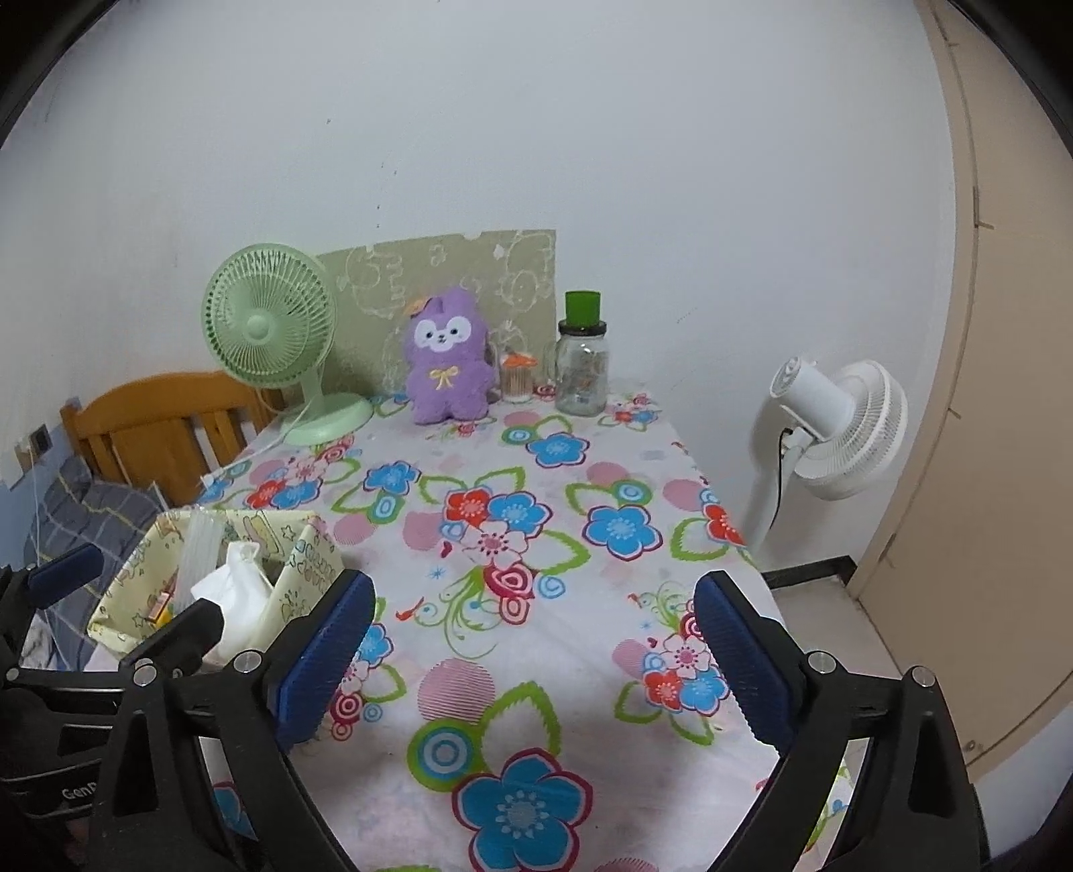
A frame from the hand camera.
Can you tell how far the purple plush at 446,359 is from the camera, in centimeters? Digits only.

61.0

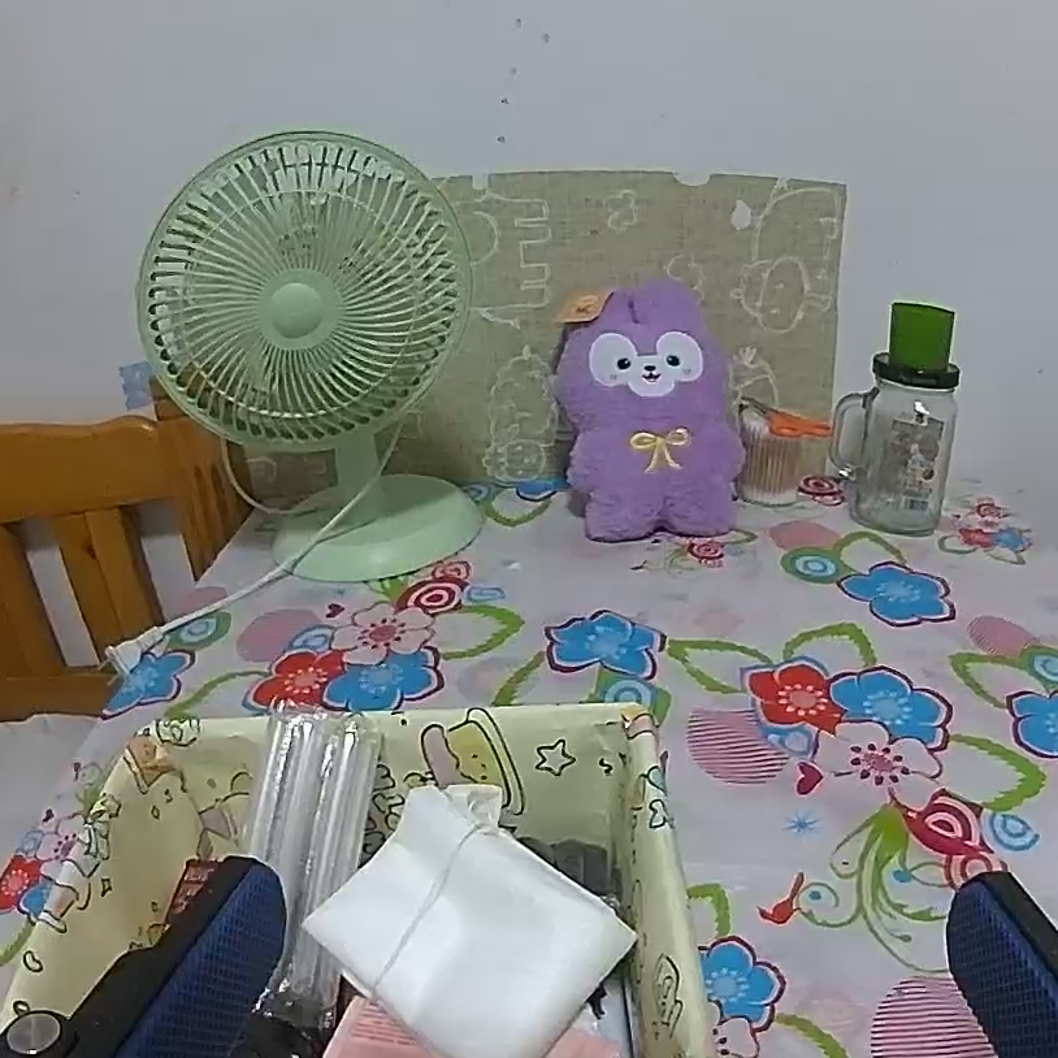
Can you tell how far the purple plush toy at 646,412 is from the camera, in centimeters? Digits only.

60.0

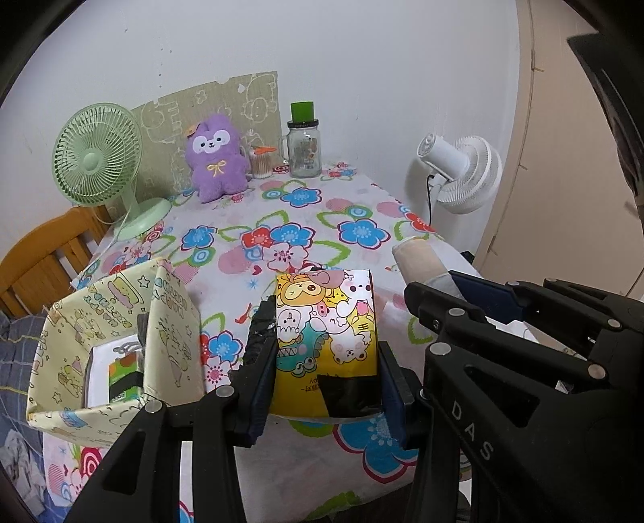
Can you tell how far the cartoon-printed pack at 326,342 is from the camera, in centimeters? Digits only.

10.5

